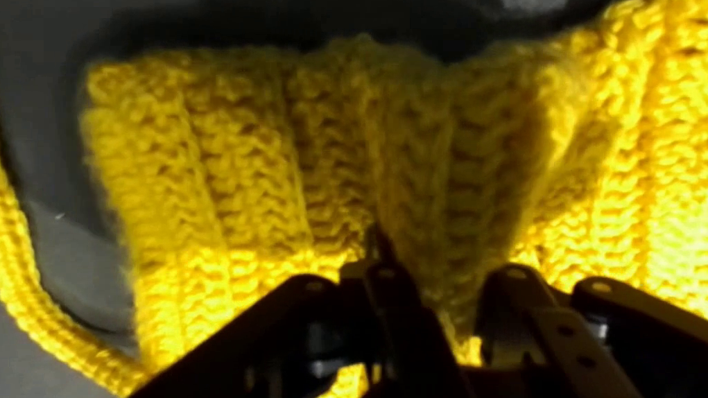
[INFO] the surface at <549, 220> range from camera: 15.5 centimeters
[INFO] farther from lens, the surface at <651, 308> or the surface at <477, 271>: the surface at <477, 271>
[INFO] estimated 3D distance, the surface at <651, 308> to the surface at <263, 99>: 10.3 centimeters
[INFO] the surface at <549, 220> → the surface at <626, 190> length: 2.3 centimeters
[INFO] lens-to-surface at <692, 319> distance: 11.2 centimeters
